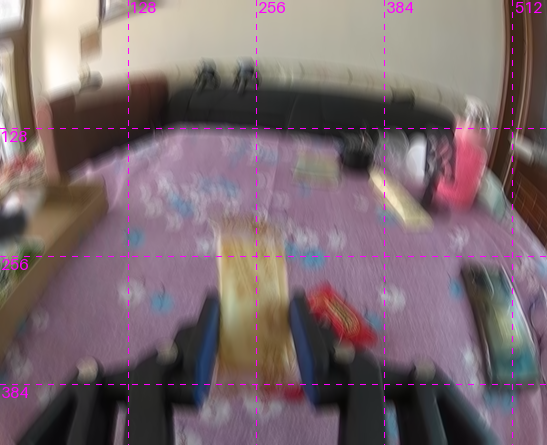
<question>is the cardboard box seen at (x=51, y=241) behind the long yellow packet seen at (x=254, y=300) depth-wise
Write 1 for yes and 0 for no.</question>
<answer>1</answer>
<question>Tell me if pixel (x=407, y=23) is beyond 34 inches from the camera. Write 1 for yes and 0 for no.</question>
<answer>1</answer>
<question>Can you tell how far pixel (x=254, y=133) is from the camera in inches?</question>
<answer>26.2 inches</answer>
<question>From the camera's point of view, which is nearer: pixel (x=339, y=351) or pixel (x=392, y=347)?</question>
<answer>pixel (x=339, y=351)</answer>
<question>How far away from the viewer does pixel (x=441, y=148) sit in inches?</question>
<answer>14.2 inches</answer>
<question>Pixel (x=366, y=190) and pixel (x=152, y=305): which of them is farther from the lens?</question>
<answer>pixel (x=366, y=190)</answer>
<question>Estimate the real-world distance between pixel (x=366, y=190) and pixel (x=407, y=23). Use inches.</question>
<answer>61.0 inches</answer>
